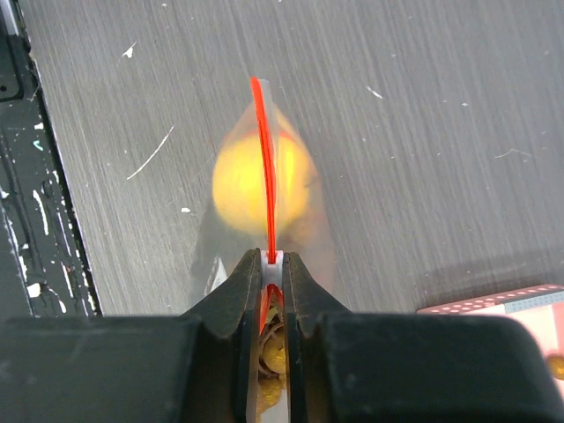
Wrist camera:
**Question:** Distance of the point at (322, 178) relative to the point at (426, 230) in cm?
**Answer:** Best guess: 14.8 cm.

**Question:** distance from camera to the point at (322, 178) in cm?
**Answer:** It's 41.5 cm away.

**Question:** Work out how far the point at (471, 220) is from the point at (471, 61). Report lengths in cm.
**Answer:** 20.9 cm or so.

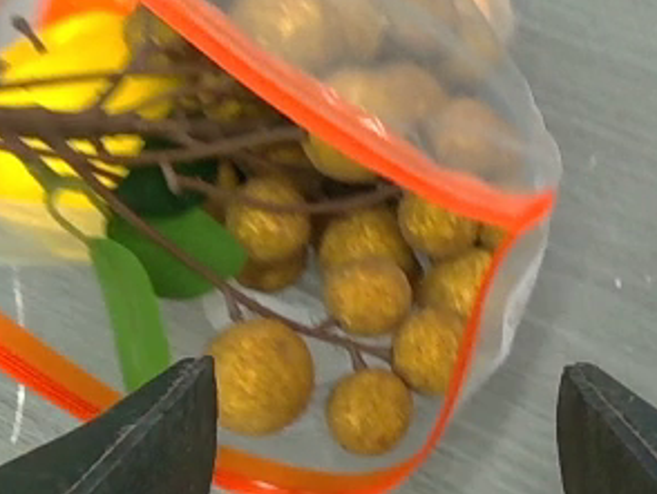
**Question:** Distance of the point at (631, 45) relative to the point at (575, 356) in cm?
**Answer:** Best guess: 13.5 cm.

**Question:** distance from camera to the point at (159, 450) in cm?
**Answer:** It's 11.5 cm away.

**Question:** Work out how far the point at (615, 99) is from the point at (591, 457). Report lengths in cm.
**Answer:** 26.3 cm or so.

